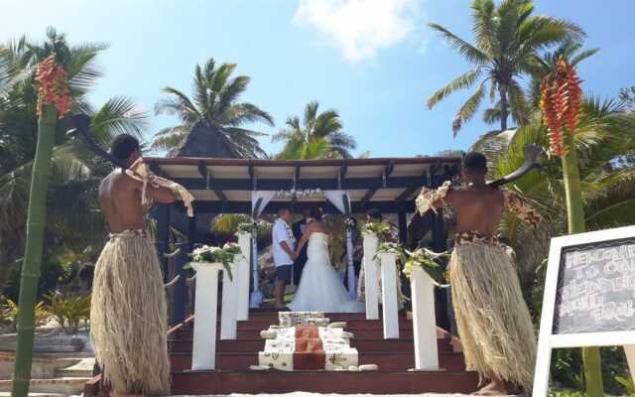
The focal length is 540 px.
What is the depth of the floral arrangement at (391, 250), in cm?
572.7
